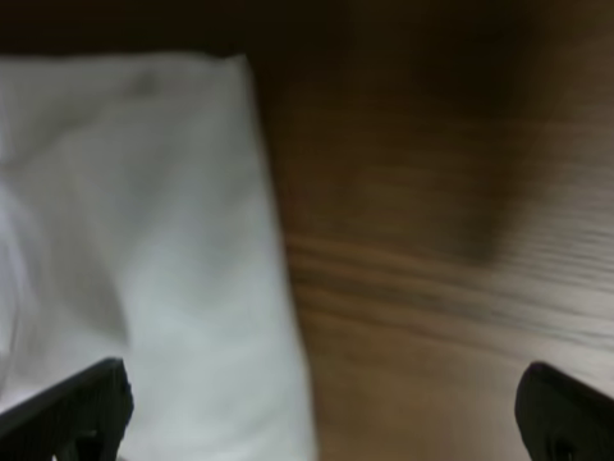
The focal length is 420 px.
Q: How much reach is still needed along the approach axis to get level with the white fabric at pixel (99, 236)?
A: 7.3 centimeters
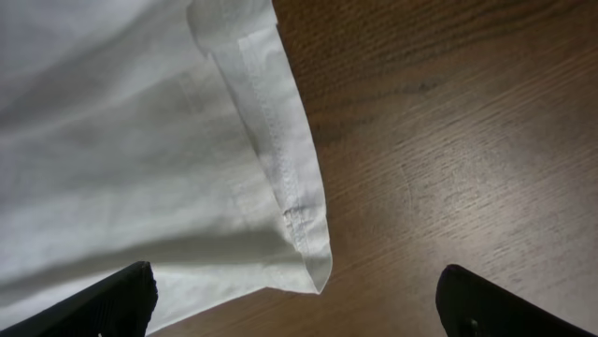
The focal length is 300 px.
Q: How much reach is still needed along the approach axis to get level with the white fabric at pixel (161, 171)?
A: 6.8 centimeters
